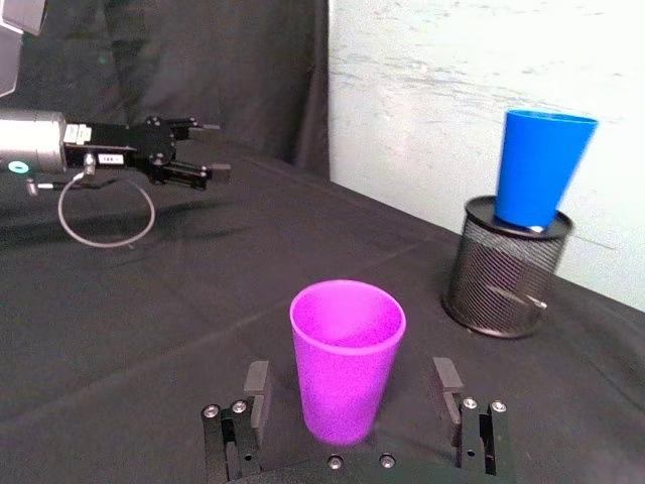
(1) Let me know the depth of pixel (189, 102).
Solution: Roughly 83.4cm.
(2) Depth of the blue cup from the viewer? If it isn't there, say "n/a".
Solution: Roughly 28.6cm.
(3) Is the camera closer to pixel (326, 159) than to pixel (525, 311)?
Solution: No.
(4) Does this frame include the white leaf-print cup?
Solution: No.
